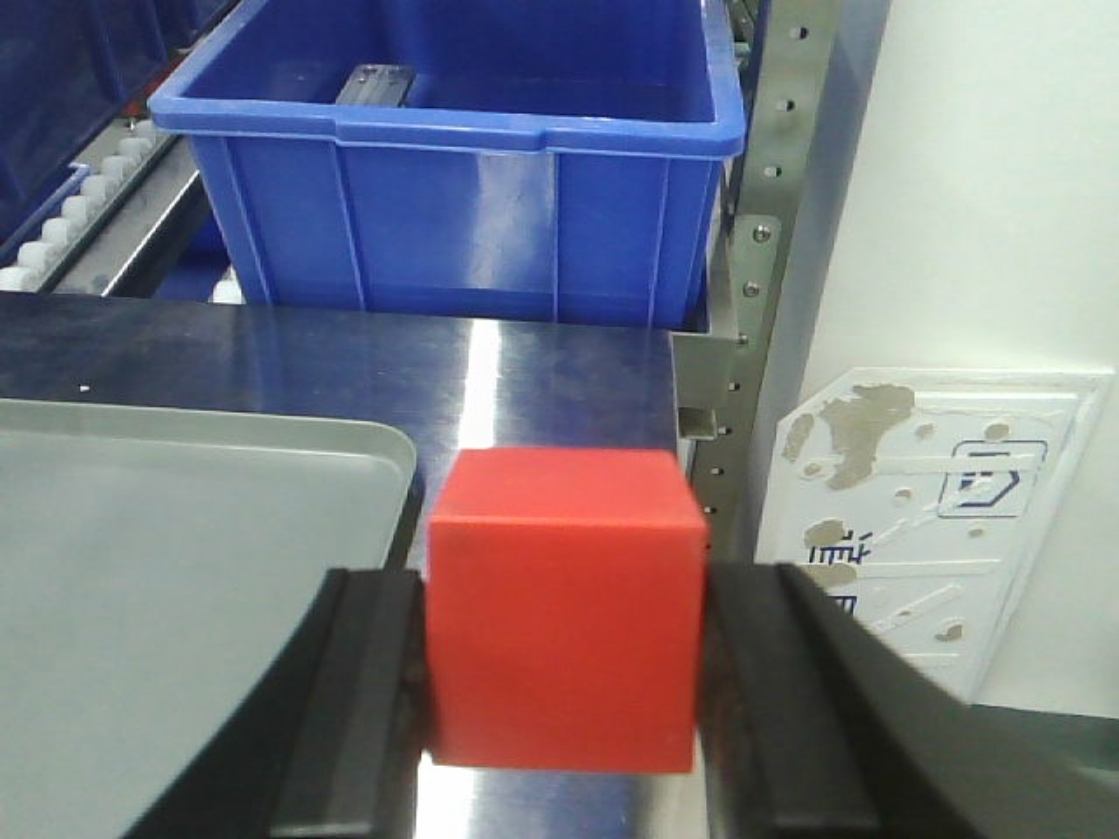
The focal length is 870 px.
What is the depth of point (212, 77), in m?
0.549
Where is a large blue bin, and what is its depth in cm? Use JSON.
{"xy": [537, 184], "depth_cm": 52.0}
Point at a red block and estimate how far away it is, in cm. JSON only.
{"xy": [565, 551], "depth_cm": 9.9}
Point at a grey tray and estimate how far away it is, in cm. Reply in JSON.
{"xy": [172, 537], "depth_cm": 39.6}
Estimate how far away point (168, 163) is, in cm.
73.5
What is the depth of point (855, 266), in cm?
77.0
